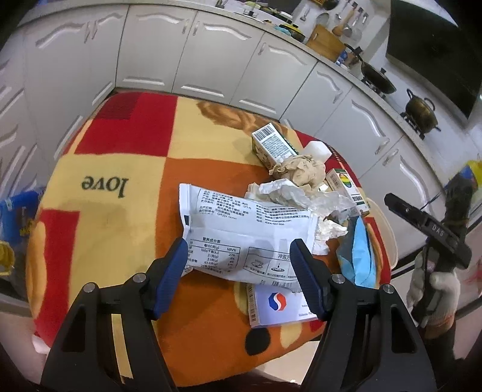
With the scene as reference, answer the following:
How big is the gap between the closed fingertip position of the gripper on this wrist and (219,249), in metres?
0.017

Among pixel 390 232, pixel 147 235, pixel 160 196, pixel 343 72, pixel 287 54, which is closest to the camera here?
pixel 147 235

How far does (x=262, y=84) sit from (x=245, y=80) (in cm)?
13.2

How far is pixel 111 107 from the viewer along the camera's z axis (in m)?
0.228

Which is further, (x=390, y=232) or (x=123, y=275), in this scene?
(x=390, y=232)

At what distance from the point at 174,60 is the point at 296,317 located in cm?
140.7

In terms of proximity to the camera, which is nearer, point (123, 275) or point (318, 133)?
point (123, 275)

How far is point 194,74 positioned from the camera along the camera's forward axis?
107.6 cm

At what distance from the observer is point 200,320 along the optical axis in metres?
0.131

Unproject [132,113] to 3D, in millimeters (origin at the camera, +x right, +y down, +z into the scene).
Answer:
(-169, -131, 237)

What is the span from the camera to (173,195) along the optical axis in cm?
19.3

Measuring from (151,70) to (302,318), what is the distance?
1.465 m

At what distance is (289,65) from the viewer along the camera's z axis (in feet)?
3.551

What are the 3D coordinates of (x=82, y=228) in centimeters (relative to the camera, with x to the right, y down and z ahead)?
(-14.9, 3.0, 12.9)

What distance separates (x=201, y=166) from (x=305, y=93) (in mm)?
1355

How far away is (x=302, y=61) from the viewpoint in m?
1.056

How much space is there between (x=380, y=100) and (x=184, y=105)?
0.921 metres

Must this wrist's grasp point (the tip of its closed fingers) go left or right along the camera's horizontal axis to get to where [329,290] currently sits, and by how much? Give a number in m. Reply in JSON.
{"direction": "right", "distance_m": 0.041}

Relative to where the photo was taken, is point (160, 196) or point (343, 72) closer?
point (160, 196)

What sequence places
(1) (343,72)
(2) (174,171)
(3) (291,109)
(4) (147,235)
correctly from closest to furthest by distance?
(4) (147,235) → (2) (174,171) → (1) (343,72) → (3) (291,109)

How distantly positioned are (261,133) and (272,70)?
4.059 ft

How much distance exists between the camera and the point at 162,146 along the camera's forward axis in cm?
22.5

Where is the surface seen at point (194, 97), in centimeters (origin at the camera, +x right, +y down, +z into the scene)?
(-33.6, -75.7, 124.7)

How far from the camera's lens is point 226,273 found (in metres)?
0.140

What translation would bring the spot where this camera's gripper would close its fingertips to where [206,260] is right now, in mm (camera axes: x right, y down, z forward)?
(-24, 14, 6)

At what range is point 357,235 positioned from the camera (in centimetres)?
20.2

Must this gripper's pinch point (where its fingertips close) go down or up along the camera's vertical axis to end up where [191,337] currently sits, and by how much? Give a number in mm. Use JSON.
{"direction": "down", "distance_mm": 82}
